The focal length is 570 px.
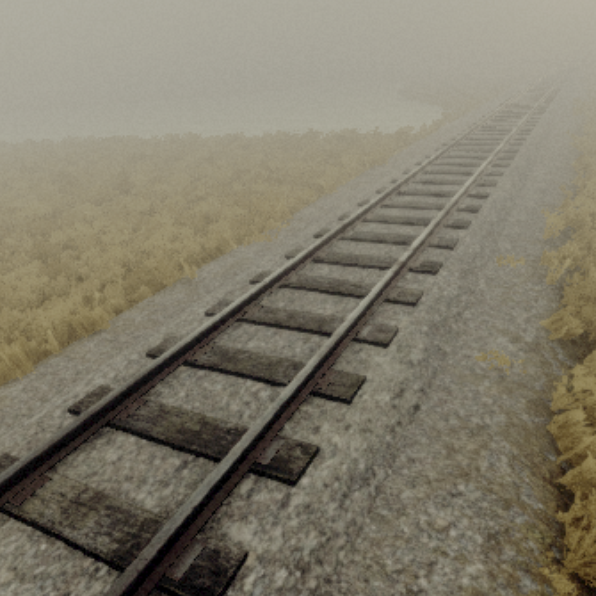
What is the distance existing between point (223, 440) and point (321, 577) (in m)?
1.49

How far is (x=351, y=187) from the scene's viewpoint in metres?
15.2

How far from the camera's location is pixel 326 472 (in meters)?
4.79

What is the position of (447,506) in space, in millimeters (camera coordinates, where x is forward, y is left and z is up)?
(4626, -1119, -1570)

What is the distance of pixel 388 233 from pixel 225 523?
7.16 meters

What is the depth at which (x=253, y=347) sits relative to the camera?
6.77m

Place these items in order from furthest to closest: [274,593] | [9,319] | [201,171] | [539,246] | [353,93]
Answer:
[353,93], [201,171], [539,246], [9,319], [274,593]

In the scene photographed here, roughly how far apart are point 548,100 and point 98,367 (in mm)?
32184

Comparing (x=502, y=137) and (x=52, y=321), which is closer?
(x=52, y=321)

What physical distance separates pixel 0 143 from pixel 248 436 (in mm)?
32076

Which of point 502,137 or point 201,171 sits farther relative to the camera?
point 502,137

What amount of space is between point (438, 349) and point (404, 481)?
2258mm

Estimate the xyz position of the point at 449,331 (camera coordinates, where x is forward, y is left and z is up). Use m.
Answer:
(7.24, -1.82, -0.39)

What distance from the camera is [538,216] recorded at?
1184 centimetres

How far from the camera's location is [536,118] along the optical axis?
24888 millimetres

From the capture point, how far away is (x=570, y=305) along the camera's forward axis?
812 centimetres

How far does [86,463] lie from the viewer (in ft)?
16.1

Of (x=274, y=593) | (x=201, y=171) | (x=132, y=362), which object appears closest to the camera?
(x=274, y=593)

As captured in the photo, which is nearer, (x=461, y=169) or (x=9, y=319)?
(x=9, y=319)

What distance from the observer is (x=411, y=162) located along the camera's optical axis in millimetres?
17273

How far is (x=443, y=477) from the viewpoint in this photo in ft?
16.2

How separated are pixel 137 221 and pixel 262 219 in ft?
11.5
